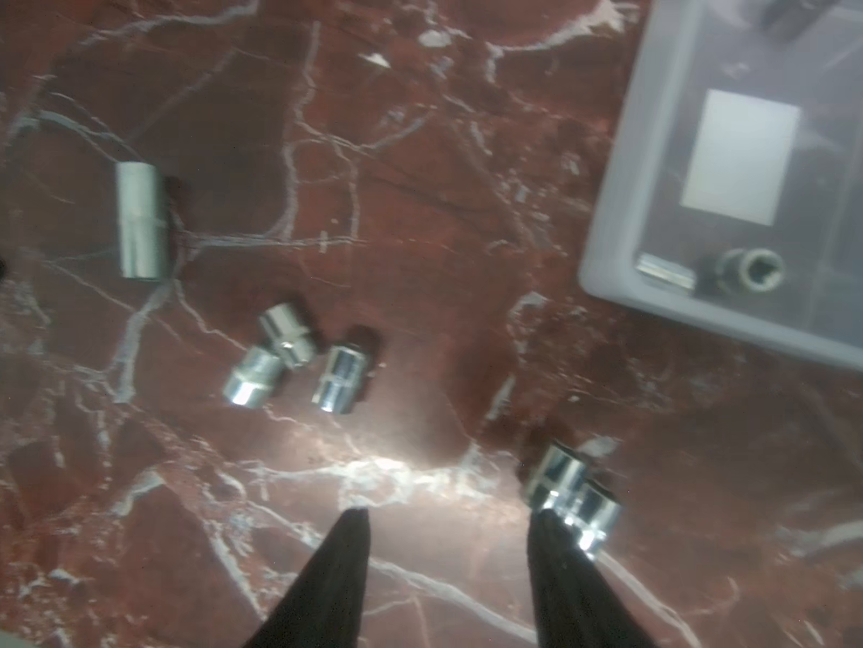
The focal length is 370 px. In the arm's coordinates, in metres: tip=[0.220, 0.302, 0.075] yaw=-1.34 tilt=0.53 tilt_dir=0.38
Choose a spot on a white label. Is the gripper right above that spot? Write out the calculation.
White label: pixel (747, 127)
Where the gripper would land: (461, 453)
Gap right in the picture ~ 0.117 m
Gap up in the picture ~ 0.126 m
Picture right, in the arm's axes = (cos(yaw), sin(yaw)) = (cos(-1.34), sin(-1.34)) = (0.229, -0.973)
Picture up, in the arm's axes = (-sin(yaw), cos(yaw)) = (0.973, 0.229)
Move = gap right * picture right + gap up * picture up = 0.117 * (0.229, -0.973) + 0.126 * (0.973, 0.229) = (0.149, -0.085) m
New position = tip + move = (0.220, 0.302) + (0.149, -0.085) = (0.369, 0.217) m
Distance to move = sqrt(0.149**2 + (-0.085)**2) = 0.172 m
Lined up (within 0.02 m)? 0.172 >= 0.02, so no
